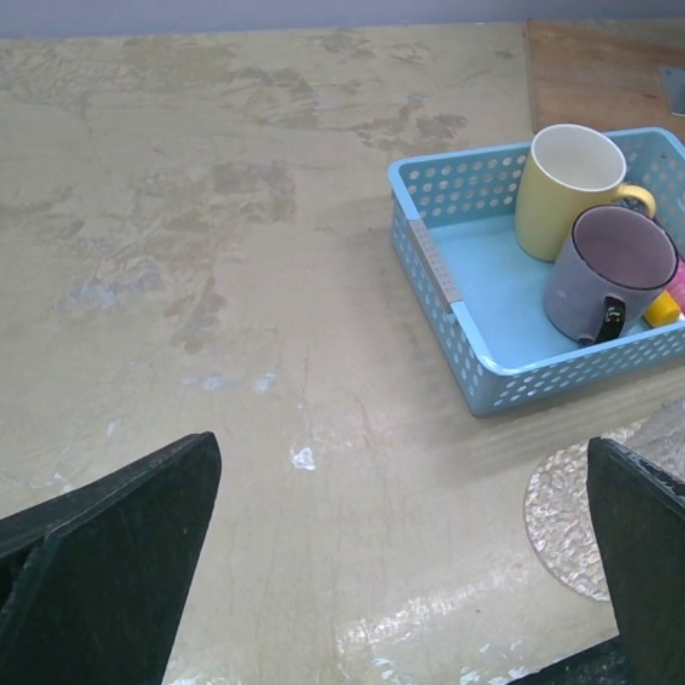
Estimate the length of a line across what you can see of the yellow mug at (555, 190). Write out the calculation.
True span ≈ 10.0 cm
Opposite edges: (515, 208), (625, 161)
Apparent span = √((625 − 515)² + (208 − 161)²) = 120 px
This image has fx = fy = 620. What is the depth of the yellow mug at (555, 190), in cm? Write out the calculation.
Depth = focal length × true span ÷ apparent span = 620 × 10.0 ÷ 120 = 51.7 cm
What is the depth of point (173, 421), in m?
0.436
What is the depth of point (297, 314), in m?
0.503
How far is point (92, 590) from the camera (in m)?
0.092
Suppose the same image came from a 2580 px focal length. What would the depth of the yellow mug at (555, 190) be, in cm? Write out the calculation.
Depth = focal length × true span ÷ apparent span = 2580 × 10.0 ÷ 120 = 215.0 cm
